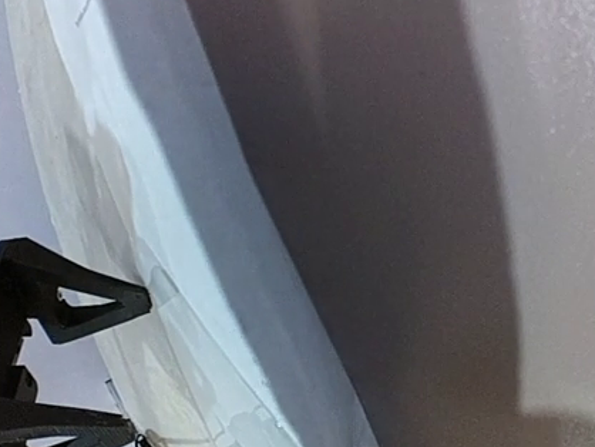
How much distance lies between the brownish folder @ (571,151) and pixel (409,291), point to point?
Answer: About 4.3 centimetres apart.
Not the pixel distance, the real one: how far is pixel (87,131) from pixel (396,395)?
Answer: I get 20.4 centimetres.
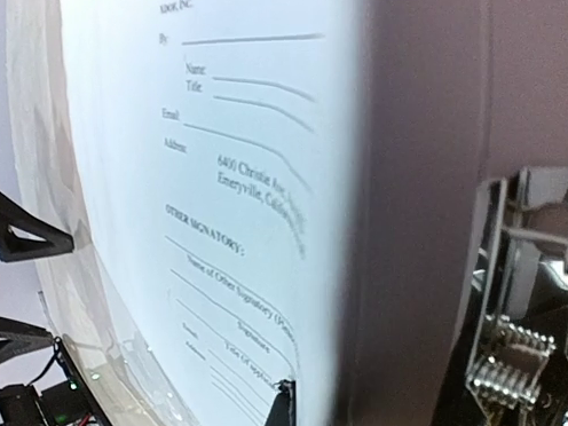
How much distance lies between pixel (434,215) and the metal clip @ (565,310), point to point?
Answer: About 2.7 centimetres apart.
Not the pixel distance, the real one: how far is pixel (423,404) from pixel (1,381)?
Answer: I get 78.7 centimetres.
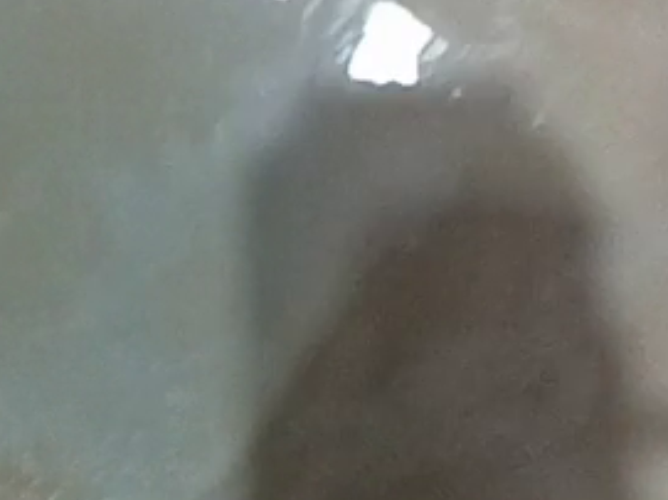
How much distance lies between pixel (343,299) and pixel (171,30), point to point?
Answer: About 3.4 centimetres apart.
Not the pixel distance, the real one: how far is pixel (378,279) from pixel (563,92)?
Answer: I get 2.8 centimetres.
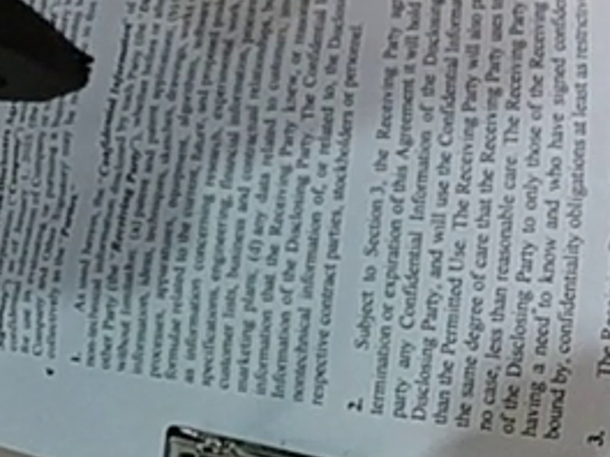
How much distance lies between pixel (294,51) and pixel (3,77), point to point?
Answer: About 6.8 centimetres apart.
Not the pixel distance, the real one: how far is pixel (109,356) from pixel (560,227)?
Answer: I get 10.6 centimetres.
